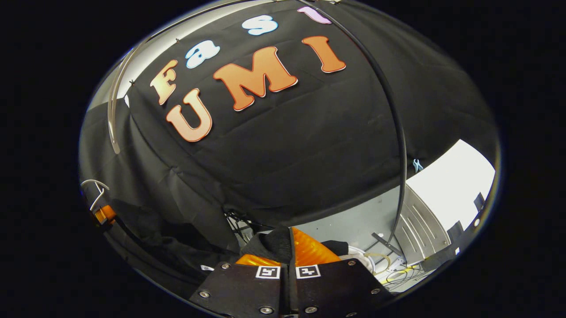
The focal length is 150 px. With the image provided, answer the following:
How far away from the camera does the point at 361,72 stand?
579 millimetres

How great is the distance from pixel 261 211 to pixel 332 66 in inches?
48.19

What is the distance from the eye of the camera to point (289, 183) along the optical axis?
0.891 metres

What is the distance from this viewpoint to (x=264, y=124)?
71.4cm

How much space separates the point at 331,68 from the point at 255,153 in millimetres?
711

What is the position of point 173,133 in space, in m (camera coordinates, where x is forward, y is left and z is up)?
(0.649, 0.681, 0.203)

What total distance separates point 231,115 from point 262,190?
1.852ft

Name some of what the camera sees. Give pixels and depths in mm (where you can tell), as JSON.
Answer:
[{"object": "grey floor", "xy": [336, 229], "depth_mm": 948}, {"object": "ribbed metal panel", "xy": [420, 225]}, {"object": "hanger", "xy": [112, 110]}]

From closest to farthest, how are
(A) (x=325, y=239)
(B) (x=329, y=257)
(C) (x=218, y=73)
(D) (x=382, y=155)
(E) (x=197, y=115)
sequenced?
(B) (x=329, y=257)
(C) (x=218, y=73)
(E) (x=197, y=115)
(D) (x=382, y=155)
(A) (x=325, y=239)

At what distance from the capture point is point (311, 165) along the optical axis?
824 millimetres

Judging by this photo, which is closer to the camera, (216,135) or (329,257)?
(329,257)

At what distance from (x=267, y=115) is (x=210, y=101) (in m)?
0.342

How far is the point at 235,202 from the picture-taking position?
966mm

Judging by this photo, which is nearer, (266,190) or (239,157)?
(239,157)

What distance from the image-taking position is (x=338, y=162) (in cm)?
81.8

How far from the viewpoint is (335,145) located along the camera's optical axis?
76.7 centimetres

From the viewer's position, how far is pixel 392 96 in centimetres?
19.7

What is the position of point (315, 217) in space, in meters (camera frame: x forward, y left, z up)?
(1.068, -0.258, -0.520)
